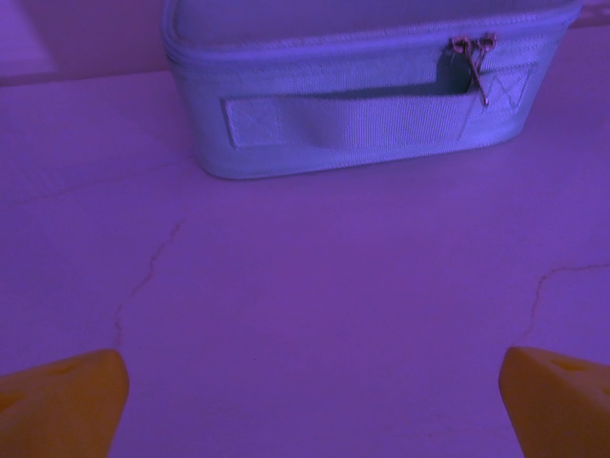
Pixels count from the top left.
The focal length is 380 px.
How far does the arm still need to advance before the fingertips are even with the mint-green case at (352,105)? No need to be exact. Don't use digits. Six inches.
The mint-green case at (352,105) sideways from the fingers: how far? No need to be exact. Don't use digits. Right one inch.
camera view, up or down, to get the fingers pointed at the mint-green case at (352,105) Up.
